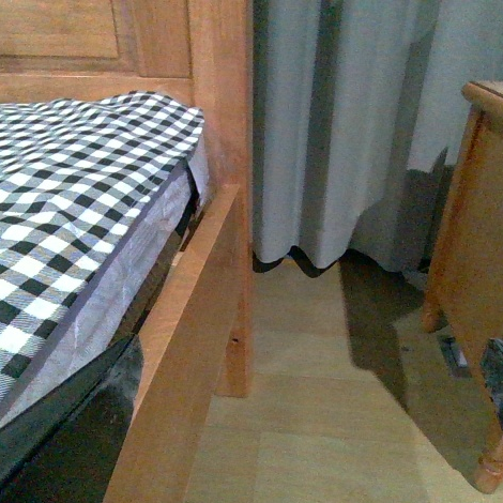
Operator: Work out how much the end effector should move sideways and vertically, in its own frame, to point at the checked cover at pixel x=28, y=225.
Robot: Shift 14.2cm to the left and 2.9cm down.
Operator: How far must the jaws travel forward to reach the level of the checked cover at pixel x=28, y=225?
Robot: About 13.4cm along the axis.
